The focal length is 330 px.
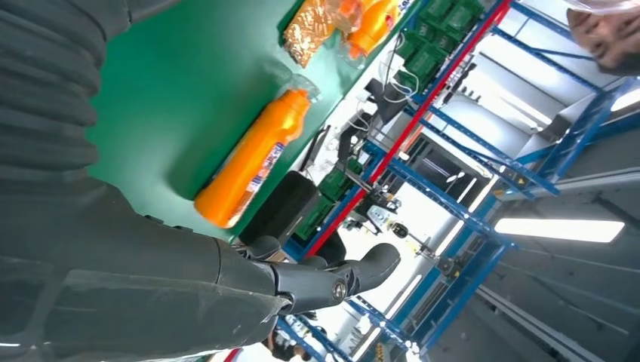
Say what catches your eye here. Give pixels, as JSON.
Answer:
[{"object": "orange bottle", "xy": [252, 158]}]

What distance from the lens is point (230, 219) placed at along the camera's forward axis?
56.1 cm
